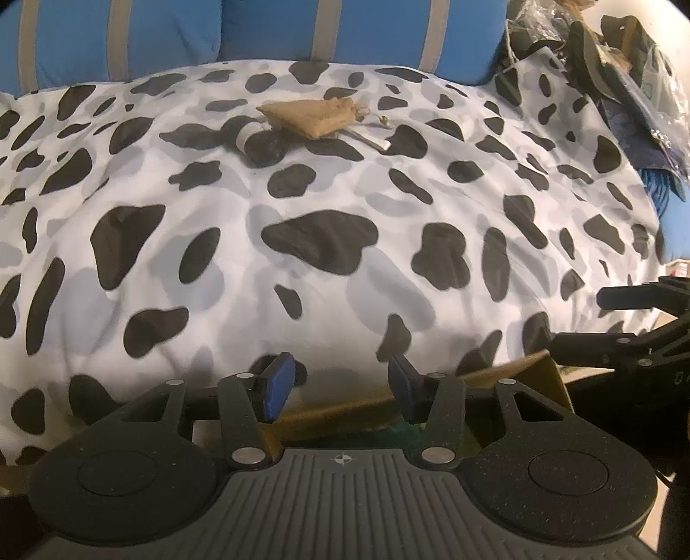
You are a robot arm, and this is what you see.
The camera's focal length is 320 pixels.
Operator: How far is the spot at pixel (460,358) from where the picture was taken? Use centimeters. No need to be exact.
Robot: 28 centimeters
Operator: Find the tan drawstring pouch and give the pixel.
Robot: (311,116)
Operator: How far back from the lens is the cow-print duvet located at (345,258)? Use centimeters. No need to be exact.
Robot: 28 centimeters
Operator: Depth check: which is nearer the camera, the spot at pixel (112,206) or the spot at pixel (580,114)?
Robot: The spot at pixel (112,206)
